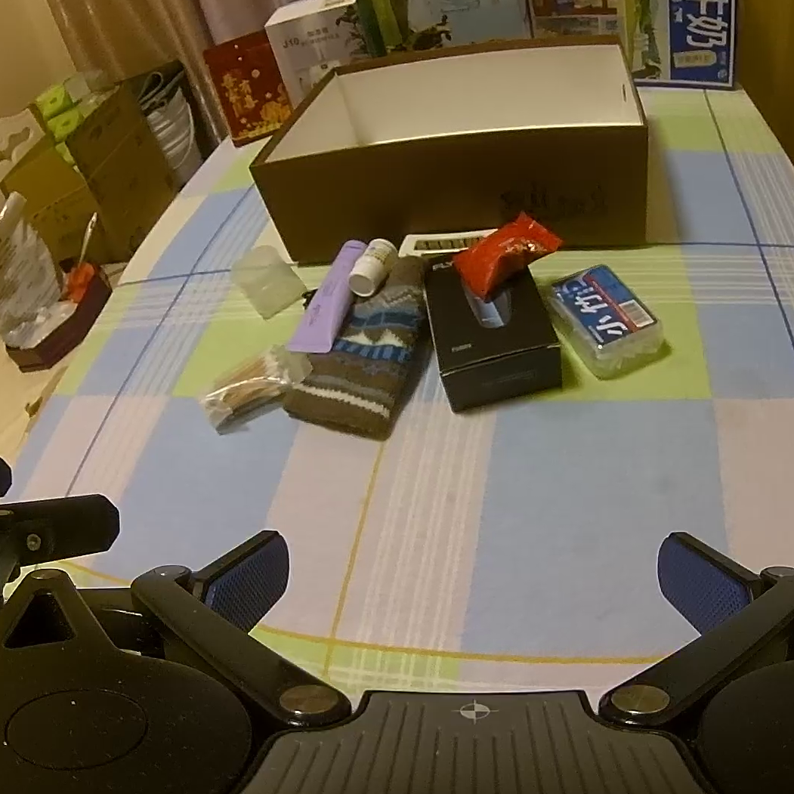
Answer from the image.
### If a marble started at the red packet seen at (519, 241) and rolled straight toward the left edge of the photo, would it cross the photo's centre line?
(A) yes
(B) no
A

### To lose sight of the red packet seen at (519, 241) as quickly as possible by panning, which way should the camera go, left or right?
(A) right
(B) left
B

